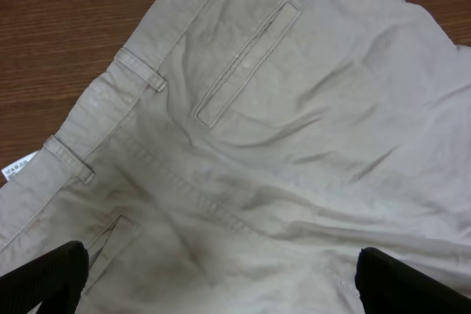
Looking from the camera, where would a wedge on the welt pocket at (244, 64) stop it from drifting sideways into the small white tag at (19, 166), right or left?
left
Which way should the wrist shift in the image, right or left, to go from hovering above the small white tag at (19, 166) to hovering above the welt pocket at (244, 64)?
right
